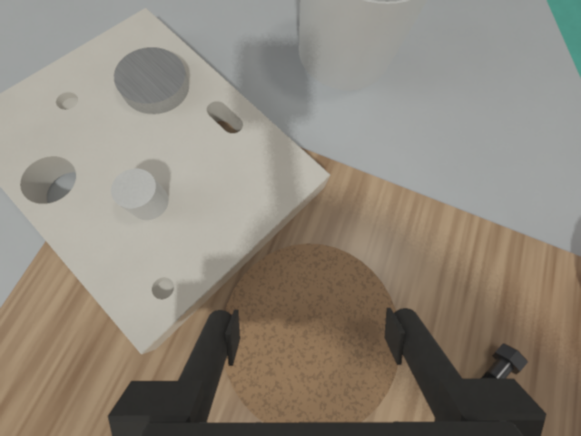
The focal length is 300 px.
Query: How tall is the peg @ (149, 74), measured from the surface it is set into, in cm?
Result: 0.9
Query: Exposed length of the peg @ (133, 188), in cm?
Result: 1.9
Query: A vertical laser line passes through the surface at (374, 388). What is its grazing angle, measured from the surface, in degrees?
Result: 90
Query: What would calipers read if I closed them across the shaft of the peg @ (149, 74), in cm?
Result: 3.8
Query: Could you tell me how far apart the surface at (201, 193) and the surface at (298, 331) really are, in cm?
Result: 8.9
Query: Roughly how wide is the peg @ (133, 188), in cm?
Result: 2.0
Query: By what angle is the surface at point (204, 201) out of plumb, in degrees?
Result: 90
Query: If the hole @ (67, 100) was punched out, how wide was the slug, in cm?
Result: 1.2
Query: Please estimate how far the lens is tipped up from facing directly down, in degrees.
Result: 17
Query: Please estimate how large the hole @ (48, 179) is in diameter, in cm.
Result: 2.7
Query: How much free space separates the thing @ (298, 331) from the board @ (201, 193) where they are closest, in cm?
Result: 0.4
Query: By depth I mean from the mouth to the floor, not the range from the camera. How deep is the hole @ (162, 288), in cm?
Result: 0.7
